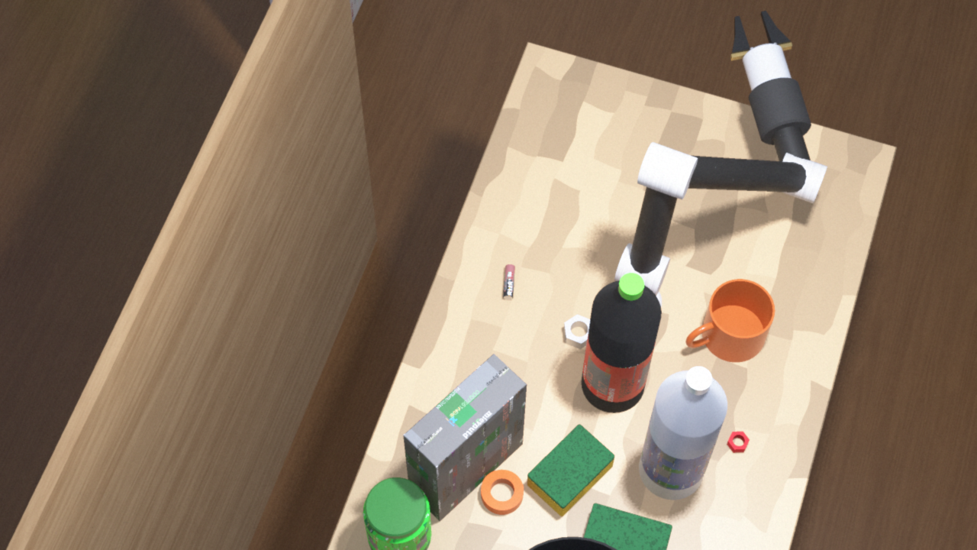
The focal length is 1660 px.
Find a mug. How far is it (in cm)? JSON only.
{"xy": [736, 321], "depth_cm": 232.8}
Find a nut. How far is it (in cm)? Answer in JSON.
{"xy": [740, 436], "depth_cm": 224.7}
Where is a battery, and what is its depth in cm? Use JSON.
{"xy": [509, 282], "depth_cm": 234.2}
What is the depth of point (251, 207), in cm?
244.2
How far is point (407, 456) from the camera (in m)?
2.089
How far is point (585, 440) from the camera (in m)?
2.209
